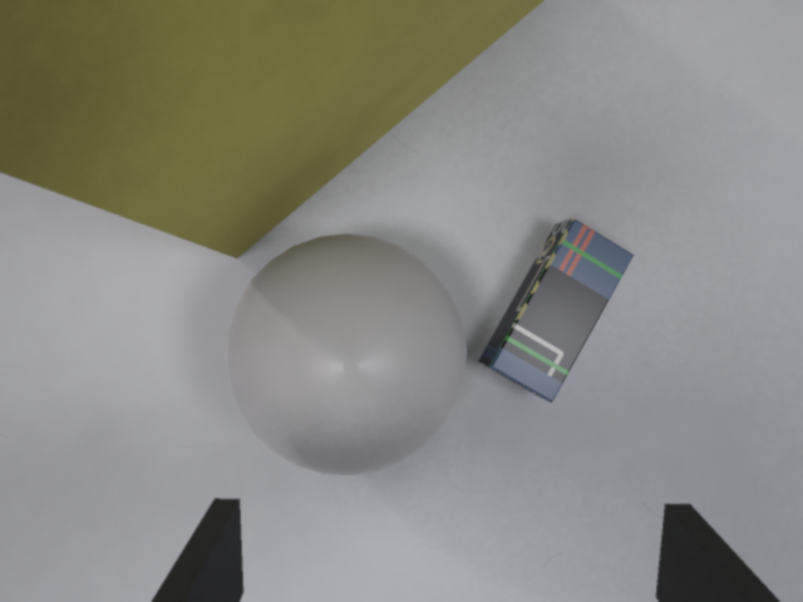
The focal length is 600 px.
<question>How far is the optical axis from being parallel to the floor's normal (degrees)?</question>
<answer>6</answer>
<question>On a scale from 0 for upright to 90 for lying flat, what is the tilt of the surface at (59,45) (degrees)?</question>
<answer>0</answer>
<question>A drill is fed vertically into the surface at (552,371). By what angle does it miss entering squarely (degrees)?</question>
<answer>0</answer>
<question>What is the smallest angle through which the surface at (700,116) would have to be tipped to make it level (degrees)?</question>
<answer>0</answer>
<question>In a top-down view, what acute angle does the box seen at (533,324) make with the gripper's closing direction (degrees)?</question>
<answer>61</answer>
